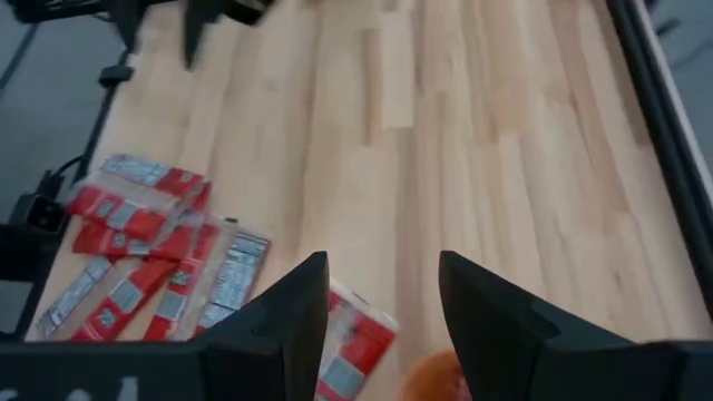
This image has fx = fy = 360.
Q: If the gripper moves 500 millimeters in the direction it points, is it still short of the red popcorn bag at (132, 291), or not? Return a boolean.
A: False
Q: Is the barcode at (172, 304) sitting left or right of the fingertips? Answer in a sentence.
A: For alignment with the barcode at (172, 304), the direction of travel is left.
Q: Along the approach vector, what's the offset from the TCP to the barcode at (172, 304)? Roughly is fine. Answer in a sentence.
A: Counting only the direction the gripper points, the barcode at (172, 304) is ahead of the jaw tips by 0.24 meters.
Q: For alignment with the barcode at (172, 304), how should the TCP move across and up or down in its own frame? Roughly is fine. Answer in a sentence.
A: Aligning the claw with the barcode at (172, 304) in gripper coordinates takes 0.21 meters left and 0.19 meters down.
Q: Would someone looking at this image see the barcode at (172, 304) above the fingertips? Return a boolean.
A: False.
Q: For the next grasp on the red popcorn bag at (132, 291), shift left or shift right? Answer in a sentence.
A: Horizontally, the red popcorn bag at (132, 291) is offset from the gripper to the left.
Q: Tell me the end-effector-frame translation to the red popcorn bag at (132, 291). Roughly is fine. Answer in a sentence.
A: The fingertips will meet the red popcorn bag at (132, 291) after a gripper-frame move of 0.26 meters left, 0.18 meters down and 0.25 meters forward.
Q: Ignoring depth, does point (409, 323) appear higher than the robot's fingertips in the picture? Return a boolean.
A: False.
